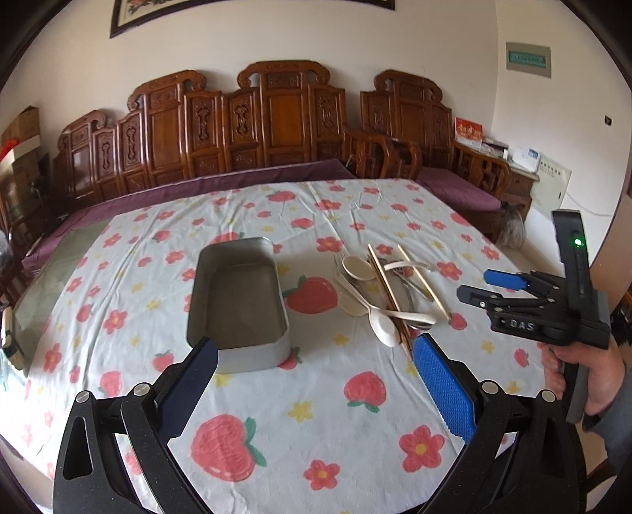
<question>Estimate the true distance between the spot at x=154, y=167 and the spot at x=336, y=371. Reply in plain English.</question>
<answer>The vector from the spot at x=154, y=167 to the spot at x=336, y=371 has a length of 57.3 inches.</answer>
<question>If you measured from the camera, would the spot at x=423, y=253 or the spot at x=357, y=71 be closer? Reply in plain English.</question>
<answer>In the depth comparison of the spot at x=423, y=253 and the spot at x=357, y=71, the closer one is the spot at x=423, y=253.</answer>
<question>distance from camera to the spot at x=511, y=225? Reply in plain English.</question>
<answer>From the look of it, the spot at x=511, y=225 is 52.7 inches from the camera.</answer>
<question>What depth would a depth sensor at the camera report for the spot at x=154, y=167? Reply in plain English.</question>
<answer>In this image, the depth of the spot at x=154, y=167 is roughly 43.2 inches.</answer>
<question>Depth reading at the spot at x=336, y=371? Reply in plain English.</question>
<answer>The distance from the camera to the spot at x=336, y=371 is 10.7 inches.</answer>
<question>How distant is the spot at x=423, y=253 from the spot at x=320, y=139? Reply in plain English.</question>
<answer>From the spot at x=320, y=139 to the spot at x=423, y=253 it is 41.8 inches.</answer>
